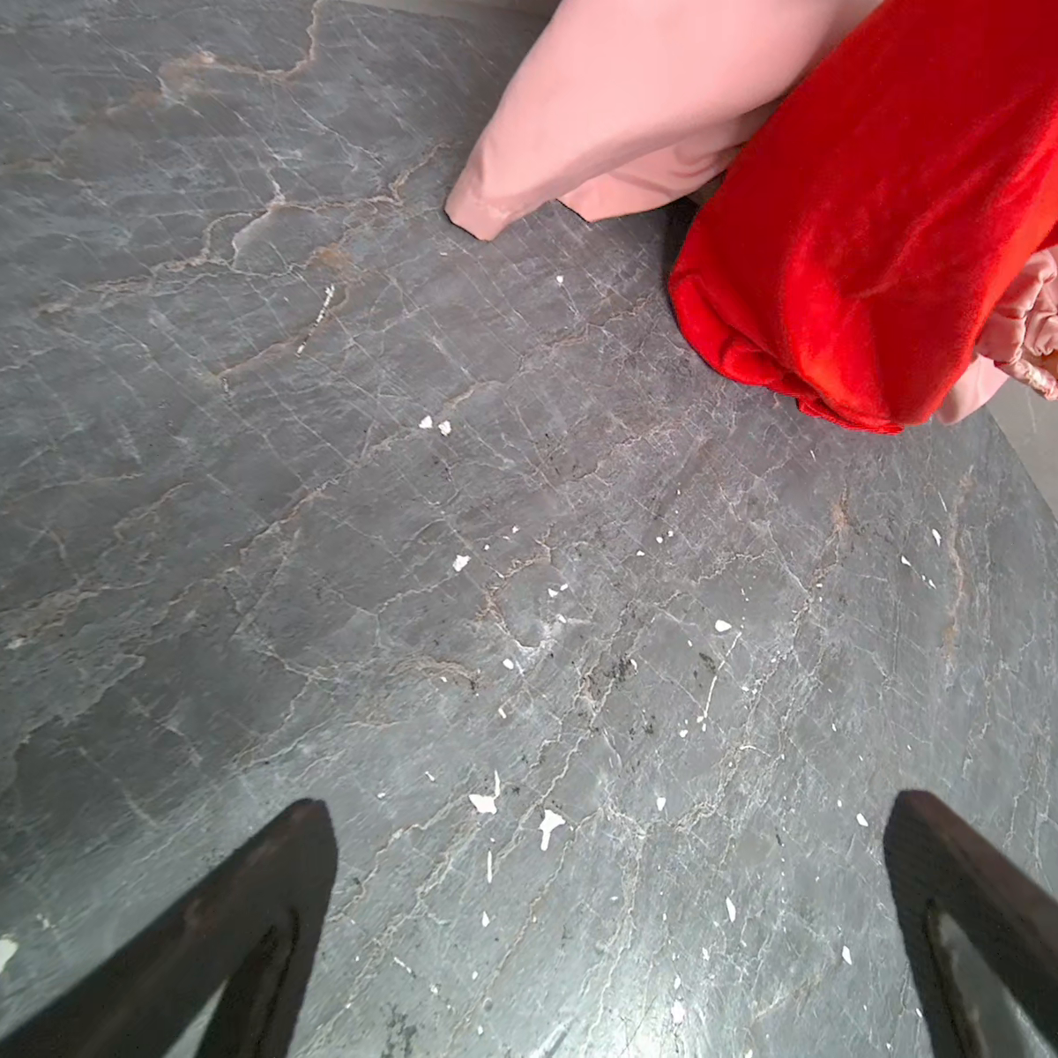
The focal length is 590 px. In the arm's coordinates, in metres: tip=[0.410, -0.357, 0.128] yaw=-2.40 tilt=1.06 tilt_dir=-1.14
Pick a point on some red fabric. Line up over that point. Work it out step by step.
Red fabric: pixel (971, 130)
Spot straight below the gripper: (432, 856)
Offset right in the picture ≈ 0.118 m
Offset up in the picture ≈ 0.207 m
Picture right, in the arm's axes = (cos(yaw), sin(yaw)) = (cos(-2.40), sin(-2.40)) = (-0.737, -0.675)
Picture up, in the arm's axes = (-sin(yaw), cos(yaw)) = (0.675, -0.737)
Move = offset right × picture right + offset up × picture up = 0.118 × (-0.737, -0.675) + 0.207 × (0.675, -0.737) = (0.053, -0.232) m
Target = tip + move = (0.410, -0.357) + (0.053, -0.232) = (0.463, -0.589) m
Length of the move = √(0.053² + (-0.232)²) = 0.238 m
Lined up before the move (within 0.02 m)? 0.238 ≥ 0.02, so no
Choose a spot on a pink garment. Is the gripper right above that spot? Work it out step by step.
Pink garment: pixel (642, 90)
Spot straight below the gripper: (432, 856)
Offset right in the picture ≈ 0.025 m
Offset up in the picture ≈ 0.257 m
Picture right, in the arm's axes = (cos(yaw), sin(yaw)) = (cos(-2.40), sin(-2.40)) = (-0.737, -0.675)
Picture up, in the arm's axes = (-sin(yaw), cos(yaw)) = (0.675, -0.737)
Move = offset right × picture right + offset up × picture up = 0.025 × (-0.737, -0.675) + 0.257 × (0.675, -0.737) = (0.155, -0.206) m
Target = tip + move = (0.410, -0.357) + (0.155, -0.206) = (0.565, -0.563) m
Length of the move = √(0.155² + (-0.206)²) = 0.258 m
Lined up (within 0.02 m)? 0.258 ≥ 0.02, so no
